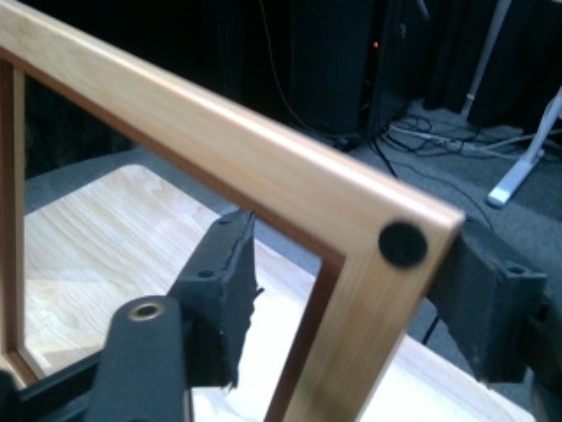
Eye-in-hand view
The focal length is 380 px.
Looking at this photo, is point <143, 345> farther from the camera than point <353, 148>? Format: JSON
=> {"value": false}
Pick the farther one: point <431, 46> or point <216, 352>. Format: JSON
=> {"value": "point <431, 46>"}
Please determine whether point <150, 317> is closer to the camera than point <457, 169>. Format: JSON
=> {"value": true}
Looking at this photo, what's the depth of point <392, 400> in cm? Roughly is fine. Format: JSON
=> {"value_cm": 32}
Give an estimate of the distance between point <457, 169> and point <143, 345>. Measure in cm. Roughly is fine. Format: JSON
=> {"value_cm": 175}
